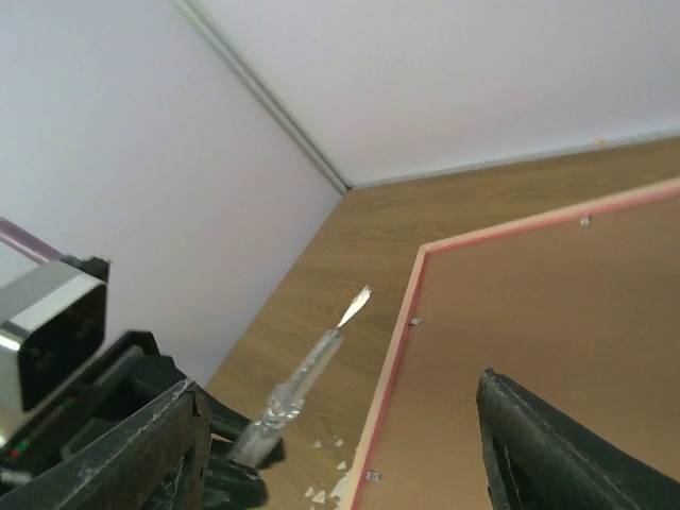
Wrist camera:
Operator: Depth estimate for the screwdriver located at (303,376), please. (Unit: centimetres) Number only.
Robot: 15.4
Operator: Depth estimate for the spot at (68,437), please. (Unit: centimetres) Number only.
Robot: 16.6
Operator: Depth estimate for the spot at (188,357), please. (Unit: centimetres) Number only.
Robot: 77.5
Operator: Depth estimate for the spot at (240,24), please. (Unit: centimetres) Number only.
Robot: 70.2
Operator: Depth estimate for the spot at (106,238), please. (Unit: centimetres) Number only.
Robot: 69.0
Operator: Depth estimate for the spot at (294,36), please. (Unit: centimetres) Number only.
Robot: 65.1
